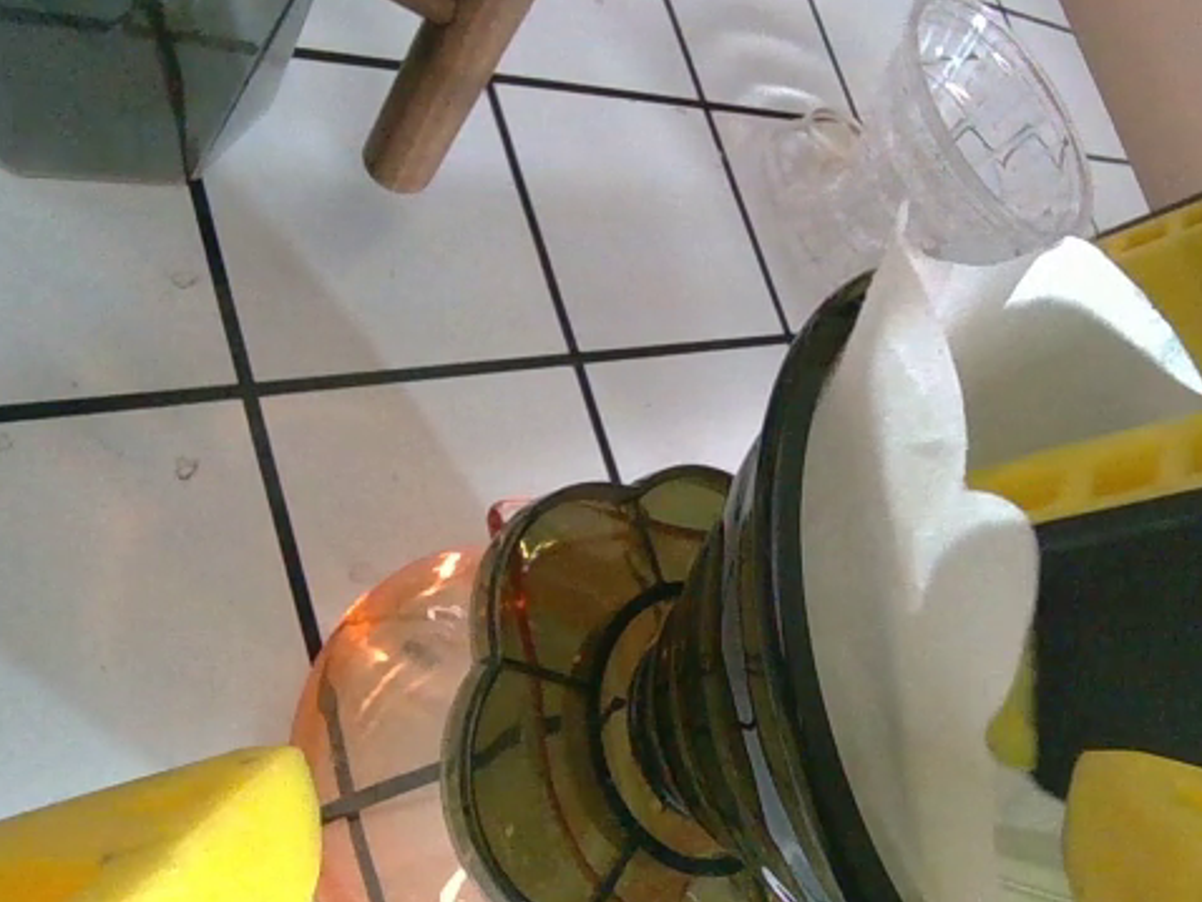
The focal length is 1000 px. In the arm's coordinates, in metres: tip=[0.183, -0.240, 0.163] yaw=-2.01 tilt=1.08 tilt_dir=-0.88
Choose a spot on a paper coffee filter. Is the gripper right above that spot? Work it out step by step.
Paper coffee filter: at (909, 682)
Where the gripper would land: (214, 865)
Gap right in the picture ≈ 0.009 m
Gap up in the picture ≈ 0.009 m
Picture right, in the arm's axes = (cos(yaw), sin(yaw)) = (cos(-2.01), sin(-2.01)) = (-0.425, -0.905)
Picture up, in the arm's axes = (-sin(yaw), cos(yaw)) = (0.905, -0.425)
Move = gap right × picture right + gap up × picture up = 0.009 × (-0.425, -0.905) + 0.009 × (0.905, -0.425) = (0.004, -0.012) m
Goal = tip + move = (0.183, -0.240) + (0.004, -0.012) = (0.187, -0.252) m
Distance to move = √(0.004² + (-0.012)²) = 0.013 m
Lined up (within 0.02 m)? 0.013 < 0.02, so yes
